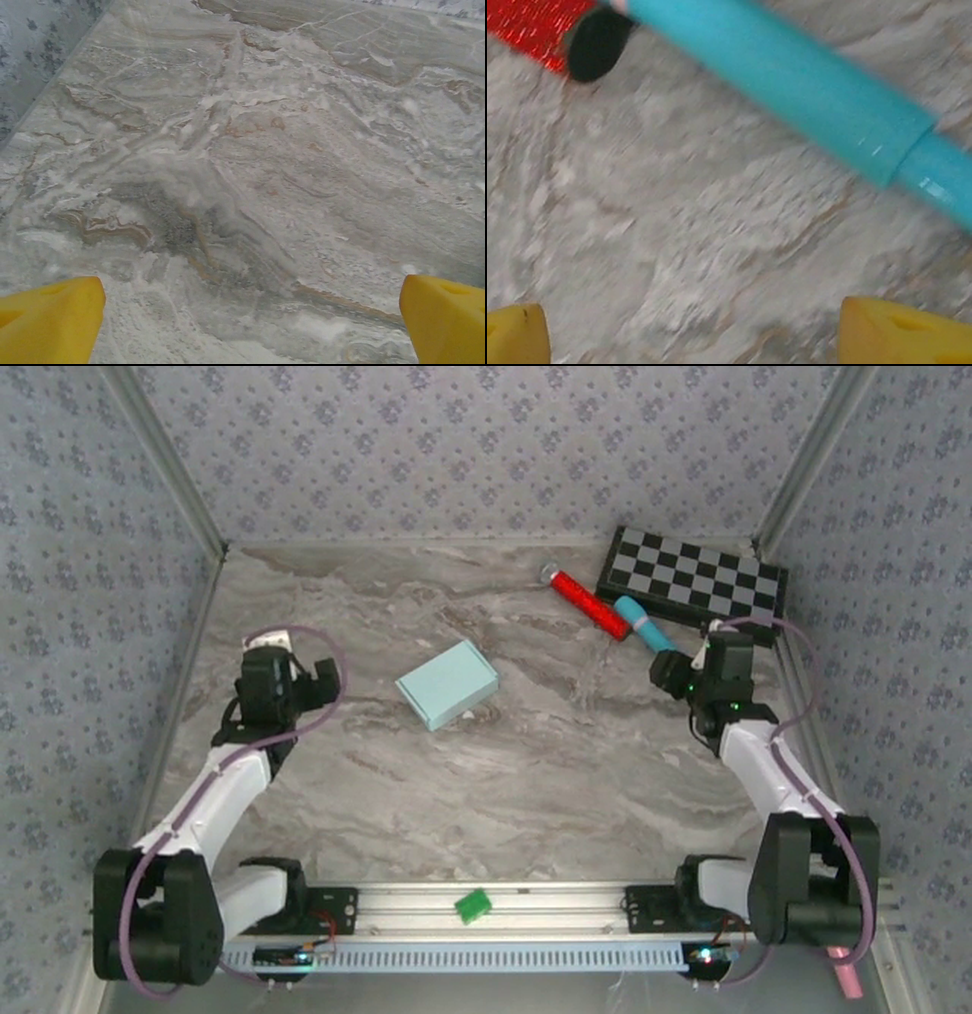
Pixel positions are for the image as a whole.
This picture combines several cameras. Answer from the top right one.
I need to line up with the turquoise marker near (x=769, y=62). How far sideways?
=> right: 30 millimetres
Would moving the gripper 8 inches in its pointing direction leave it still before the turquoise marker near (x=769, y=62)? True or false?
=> false
